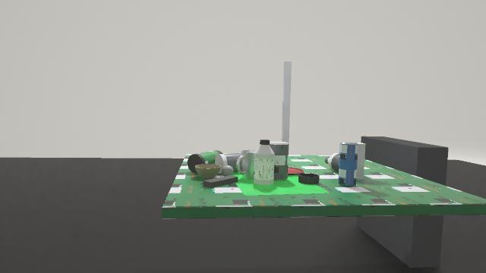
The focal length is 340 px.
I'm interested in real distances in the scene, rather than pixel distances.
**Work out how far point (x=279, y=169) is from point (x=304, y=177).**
Approx. 8.3 cm

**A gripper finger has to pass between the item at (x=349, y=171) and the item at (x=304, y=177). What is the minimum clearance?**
Approx. 5.8 cm

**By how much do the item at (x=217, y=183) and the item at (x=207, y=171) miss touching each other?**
Approx. 4.5 cm

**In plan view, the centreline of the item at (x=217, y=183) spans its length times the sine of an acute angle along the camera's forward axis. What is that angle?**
Approx. 49°

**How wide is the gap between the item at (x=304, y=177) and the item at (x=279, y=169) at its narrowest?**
Approx. 3.6 cm

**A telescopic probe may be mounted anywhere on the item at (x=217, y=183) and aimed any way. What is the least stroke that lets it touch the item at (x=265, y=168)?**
Approx. 4.9 cm

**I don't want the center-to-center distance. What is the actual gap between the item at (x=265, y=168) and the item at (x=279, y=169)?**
Approx. 1.4 cm

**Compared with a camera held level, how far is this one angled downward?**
Approx. 5°

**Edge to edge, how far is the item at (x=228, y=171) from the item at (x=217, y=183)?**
Approx. 2.6 cm

